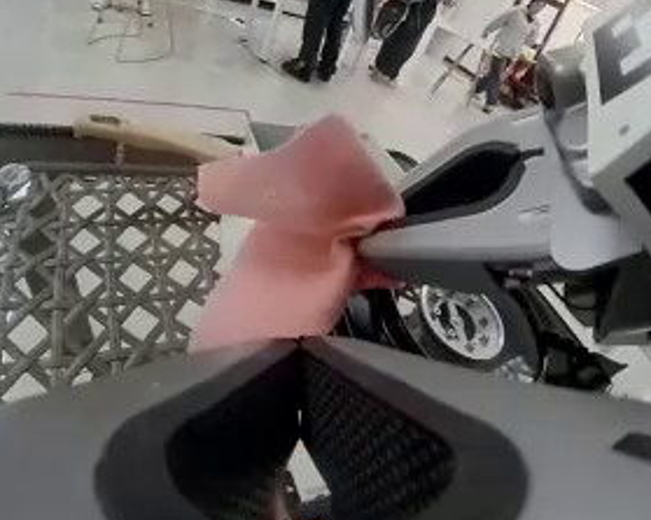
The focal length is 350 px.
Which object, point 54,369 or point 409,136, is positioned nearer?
point 54,369

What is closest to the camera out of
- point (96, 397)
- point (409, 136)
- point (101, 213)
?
point (96, 397)

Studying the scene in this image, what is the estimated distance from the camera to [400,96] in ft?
10.202

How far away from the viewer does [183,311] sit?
0.267 meters

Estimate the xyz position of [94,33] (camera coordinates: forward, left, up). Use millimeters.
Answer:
(1753, 1598, 1467)

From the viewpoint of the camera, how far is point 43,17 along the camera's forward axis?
1639 millimetres

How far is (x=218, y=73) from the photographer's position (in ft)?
6.655

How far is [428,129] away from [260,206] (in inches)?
115.29

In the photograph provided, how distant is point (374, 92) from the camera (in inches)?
113.33

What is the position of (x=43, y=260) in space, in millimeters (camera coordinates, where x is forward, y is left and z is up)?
(233, 219, -12)

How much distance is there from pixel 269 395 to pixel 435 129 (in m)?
3.102

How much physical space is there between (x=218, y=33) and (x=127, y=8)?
833mm

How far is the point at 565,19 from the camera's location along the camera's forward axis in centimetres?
386.3

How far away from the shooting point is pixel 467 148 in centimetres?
17.2

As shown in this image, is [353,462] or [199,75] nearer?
[353,462]

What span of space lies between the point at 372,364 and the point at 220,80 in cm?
231.4

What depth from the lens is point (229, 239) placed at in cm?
25.9

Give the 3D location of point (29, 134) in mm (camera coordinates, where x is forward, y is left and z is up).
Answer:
(278, 312, 114)

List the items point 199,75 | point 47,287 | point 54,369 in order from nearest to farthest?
point 54,369 → point 47,287 → point 199,75

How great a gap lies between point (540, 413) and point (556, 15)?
6289mm

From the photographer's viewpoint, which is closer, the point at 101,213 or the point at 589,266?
the point at 589,266

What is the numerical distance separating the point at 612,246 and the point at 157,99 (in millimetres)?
1946

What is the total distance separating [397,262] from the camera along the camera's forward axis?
6.56 inches
